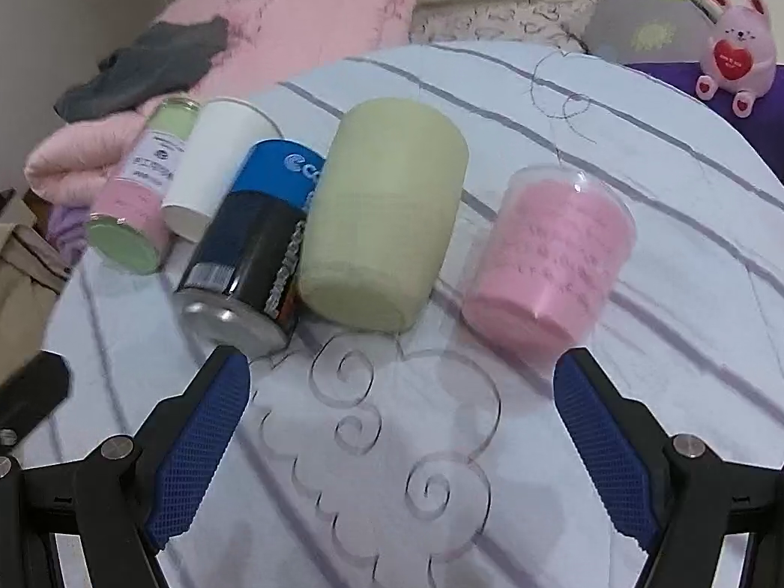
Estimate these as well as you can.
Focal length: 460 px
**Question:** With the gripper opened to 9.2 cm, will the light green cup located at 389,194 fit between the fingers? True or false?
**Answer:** true

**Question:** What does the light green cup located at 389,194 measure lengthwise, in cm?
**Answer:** around 11.9 cm

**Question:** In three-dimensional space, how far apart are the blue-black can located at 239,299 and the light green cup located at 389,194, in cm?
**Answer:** around 8.5 cm

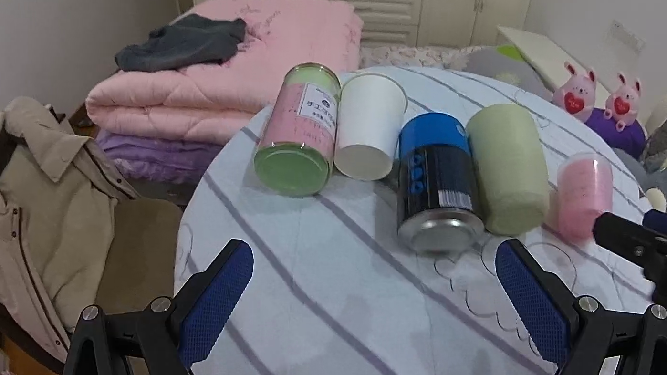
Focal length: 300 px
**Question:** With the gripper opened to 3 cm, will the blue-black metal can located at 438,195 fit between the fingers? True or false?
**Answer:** false

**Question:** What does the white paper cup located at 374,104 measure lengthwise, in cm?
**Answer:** around 10.6 cm

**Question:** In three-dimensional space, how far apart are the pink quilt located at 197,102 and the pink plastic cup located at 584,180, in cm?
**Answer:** around 85.6 cm

